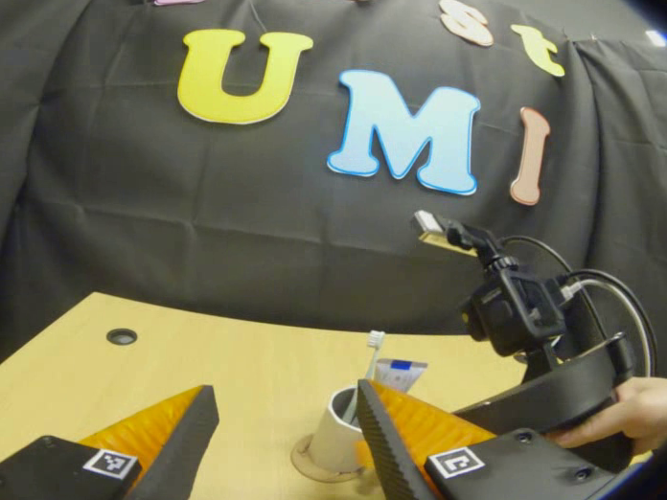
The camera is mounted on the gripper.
Estimate the camera's range to the round wooden coaster near (313, 470). Reply in plain English.
=> Close to 0.284 m.
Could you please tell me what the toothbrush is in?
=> The toothbrush is in a white cup.
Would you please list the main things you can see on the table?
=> Cup, toothbrush, tube, round coaster
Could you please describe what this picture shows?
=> A gripper with orange and black fingers reaches over a light wooden table towards a cup holding a toothbrush and a tube, while a hand holds another camera-mounted device at the right and colourful letters hang on a black cloth behind.
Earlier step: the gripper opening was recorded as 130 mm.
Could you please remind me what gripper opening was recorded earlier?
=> 130 mm
How far is the spot at pixel (222, 110) from me, looking through this camera? Reply in plain English.
=> It's 0.691 m away.
